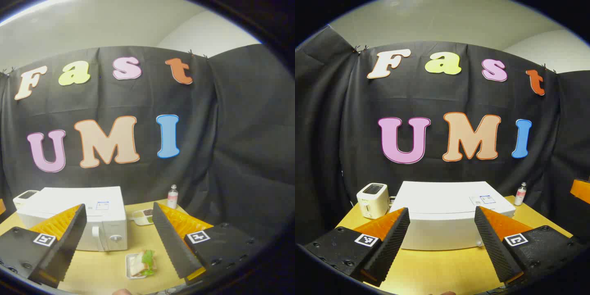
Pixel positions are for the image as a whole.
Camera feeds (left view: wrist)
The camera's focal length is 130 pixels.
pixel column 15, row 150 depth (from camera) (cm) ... 57.0
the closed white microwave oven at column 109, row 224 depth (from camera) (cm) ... 34.1
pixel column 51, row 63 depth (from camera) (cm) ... 55.0
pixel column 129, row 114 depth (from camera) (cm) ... 73.0
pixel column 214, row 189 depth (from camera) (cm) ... 92.9
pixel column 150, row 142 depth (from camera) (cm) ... 78.8
